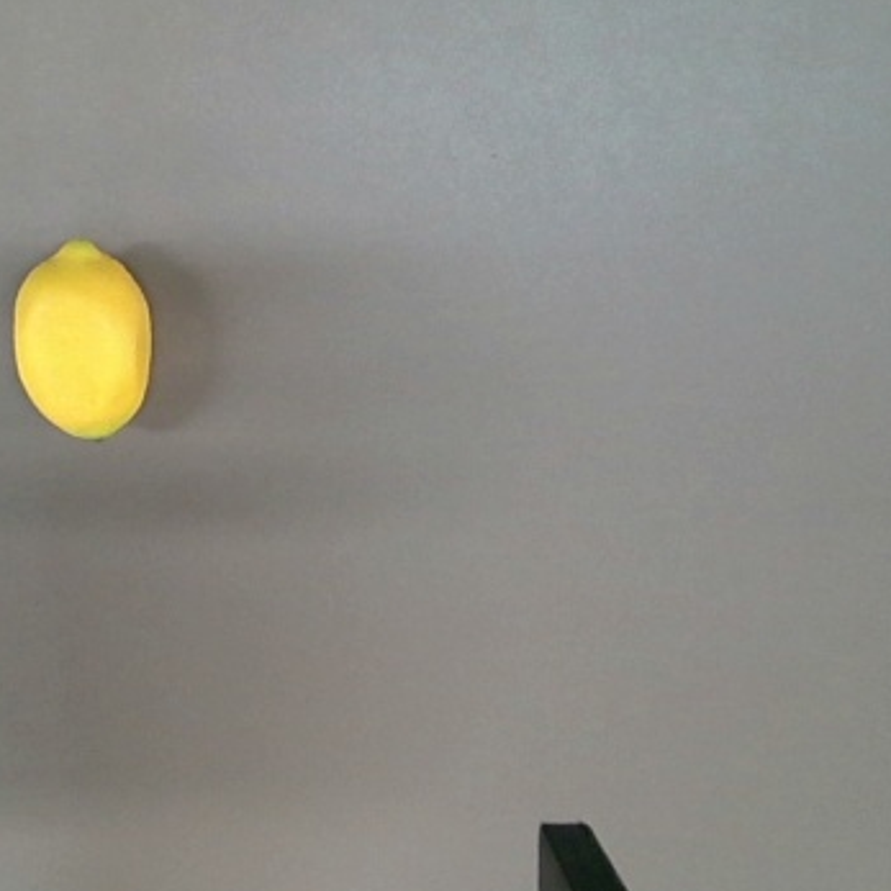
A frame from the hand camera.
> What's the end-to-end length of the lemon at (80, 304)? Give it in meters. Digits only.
0.090
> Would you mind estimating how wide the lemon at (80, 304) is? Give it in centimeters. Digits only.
6.0
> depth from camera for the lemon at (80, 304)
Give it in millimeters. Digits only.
436
